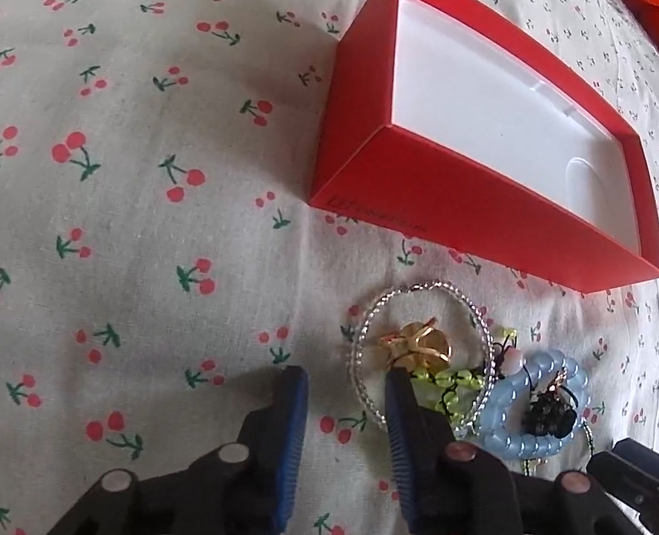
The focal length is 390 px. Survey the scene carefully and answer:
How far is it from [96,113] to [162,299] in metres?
0.068

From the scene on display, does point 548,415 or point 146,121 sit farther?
point 548,415

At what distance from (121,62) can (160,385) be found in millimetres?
113

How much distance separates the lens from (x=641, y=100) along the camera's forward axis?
30.9 centimetres

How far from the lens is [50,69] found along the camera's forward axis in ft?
0.333

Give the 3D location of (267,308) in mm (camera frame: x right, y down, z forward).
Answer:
(-19, 13, 120)

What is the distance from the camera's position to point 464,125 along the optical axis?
0.437 ft

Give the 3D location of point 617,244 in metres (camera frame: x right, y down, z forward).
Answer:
(0.116, -0.011, 0.126)

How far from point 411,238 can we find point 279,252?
56 mm

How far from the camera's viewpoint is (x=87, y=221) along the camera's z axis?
0.327 ft

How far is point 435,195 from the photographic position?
120 mm

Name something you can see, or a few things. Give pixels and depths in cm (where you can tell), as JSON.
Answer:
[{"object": "empty red box", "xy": [461, 195], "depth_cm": 11.7}, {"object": "clear bead bracelet", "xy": [360, 346]}, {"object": "gold ring", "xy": [420, 349]}]

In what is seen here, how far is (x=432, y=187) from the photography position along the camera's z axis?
115 mm

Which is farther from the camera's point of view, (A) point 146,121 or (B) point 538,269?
(B) point 538,269

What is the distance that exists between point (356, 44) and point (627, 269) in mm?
160

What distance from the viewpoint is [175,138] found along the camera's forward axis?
0.381ft

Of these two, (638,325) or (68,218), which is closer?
(68,218)

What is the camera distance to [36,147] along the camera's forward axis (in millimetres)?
95
